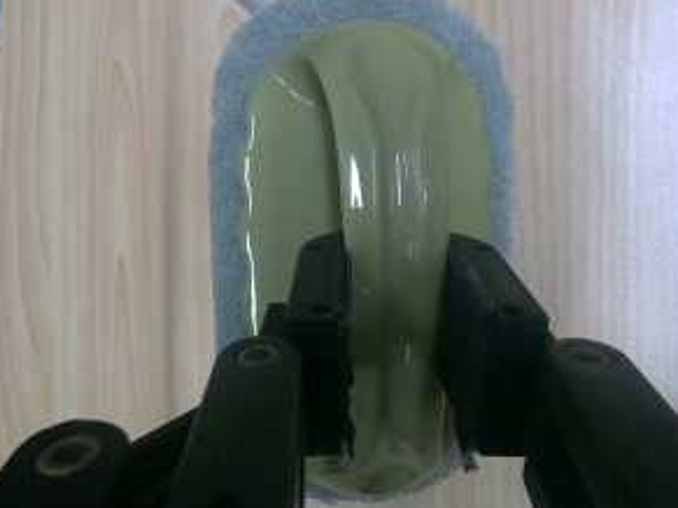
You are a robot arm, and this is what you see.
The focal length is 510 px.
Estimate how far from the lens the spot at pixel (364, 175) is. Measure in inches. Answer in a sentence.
Measured from the camera, the spot at pixel (364, 175) is 3.8 in away.
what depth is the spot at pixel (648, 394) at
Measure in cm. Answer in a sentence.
The spot at pixel (648, 394) is at a depth of 6.3 cm.
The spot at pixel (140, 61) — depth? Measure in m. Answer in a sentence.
The spot at pixel (140, 61) sits 0.249 m from the camera.
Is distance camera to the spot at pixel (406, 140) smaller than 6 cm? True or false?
False.
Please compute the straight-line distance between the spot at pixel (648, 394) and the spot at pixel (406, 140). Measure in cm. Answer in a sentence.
The straight-line distance between the spot at pixel (648, 394) and the spot at pixel (406, 140) is 5.9 cm.
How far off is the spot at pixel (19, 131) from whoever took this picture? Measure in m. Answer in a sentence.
Looking through the camera, the spot at pixel (19, 131) is about 0.274 m away.
